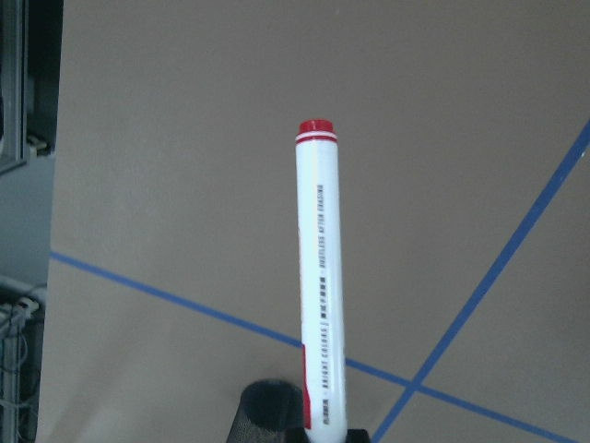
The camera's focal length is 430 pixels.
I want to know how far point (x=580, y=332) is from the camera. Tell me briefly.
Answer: The camera is separated from point (x=580, y=332) by 39.8 cm.
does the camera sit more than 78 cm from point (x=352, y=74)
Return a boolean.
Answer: False
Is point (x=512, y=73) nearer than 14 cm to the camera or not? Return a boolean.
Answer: False
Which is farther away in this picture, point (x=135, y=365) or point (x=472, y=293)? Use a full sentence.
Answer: Between point (x=135, y=365) and point (x=472, y=293), the more distant from the lens is point (x=135, y=365).
